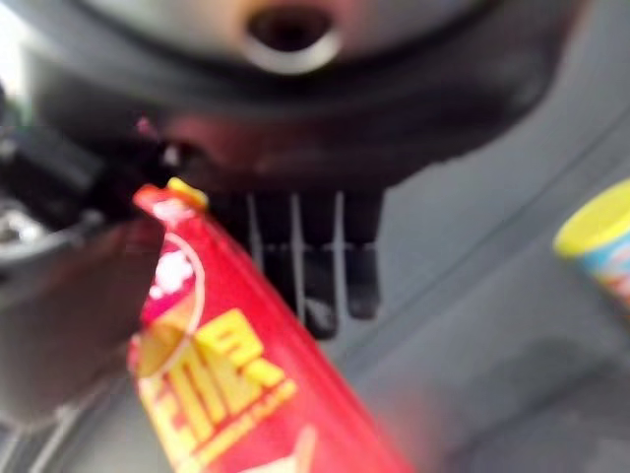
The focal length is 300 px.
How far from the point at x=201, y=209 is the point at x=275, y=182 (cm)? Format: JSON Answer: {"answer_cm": 3.6}
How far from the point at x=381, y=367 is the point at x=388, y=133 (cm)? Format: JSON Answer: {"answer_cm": 44.8}
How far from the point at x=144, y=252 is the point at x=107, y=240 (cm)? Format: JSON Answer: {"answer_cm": 1.0}
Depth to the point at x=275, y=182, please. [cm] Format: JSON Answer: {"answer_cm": 7.2}
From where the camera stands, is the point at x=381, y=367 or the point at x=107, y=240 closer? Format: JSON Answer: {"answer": "point at x=107, y=240"}
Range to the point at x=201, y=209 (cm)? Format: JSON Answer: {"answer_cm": 9.6}
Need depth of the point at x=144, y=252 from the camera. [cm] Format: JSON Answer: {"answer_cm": 6.8}
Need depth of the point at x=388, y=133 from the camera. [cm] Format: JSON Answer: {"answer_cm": 6.3}
